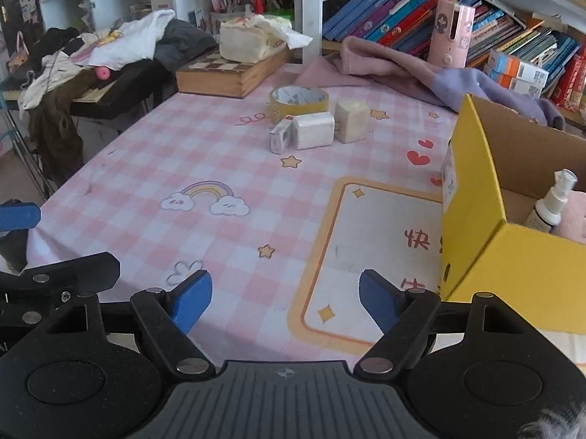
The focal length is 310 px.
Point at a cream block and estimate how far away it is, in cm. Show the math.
Location: (352, 120)
Edges: (352, 98), (352, 142)
Size in pixels = 142 - 98 = 44 px
True size ≈ 6.2 cm
Distance = focal length * true size / size in pixels = 310 * 6.2 / 44 = 43.7 cm
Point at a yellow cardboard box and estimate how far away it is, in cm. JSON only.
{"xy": [504, 257], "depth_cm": 17.8}
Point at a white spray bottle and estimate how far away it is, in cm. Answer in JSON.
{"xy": [552, 203], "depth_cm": 21.3}
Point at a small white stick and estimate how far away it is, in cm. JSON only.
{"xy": [280, 139], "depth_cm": 39.8}
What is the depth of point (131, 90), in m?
0.60
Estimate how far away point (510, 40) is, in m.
0.49
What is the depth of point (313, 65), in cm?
55.6
